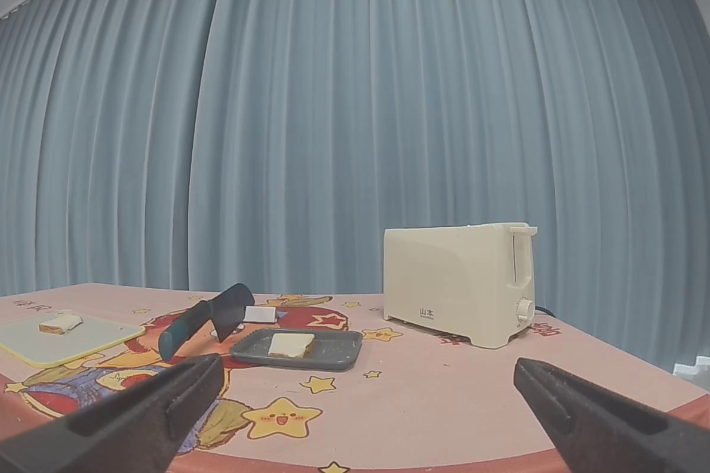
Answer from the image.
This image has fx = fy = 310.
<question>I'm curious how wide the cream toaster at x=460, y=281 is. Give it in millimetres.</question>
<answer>approx. 149 millimetres</answer>
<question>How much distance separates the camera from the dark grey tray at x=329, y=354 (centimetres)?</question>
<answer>approx. 36.4 centimetres</answer>
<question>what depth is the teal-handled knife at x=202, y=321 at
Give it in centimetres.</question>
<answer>approx. 35.6 centimetres</answer>
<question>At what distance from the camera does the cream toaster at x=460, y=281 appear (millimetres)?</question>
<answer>approx. 402 millimetres</answer>
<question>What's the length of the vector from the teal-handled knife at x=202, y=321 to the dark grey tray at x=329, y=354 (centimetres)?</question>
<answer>approx. 16.7 centimetres</answer>
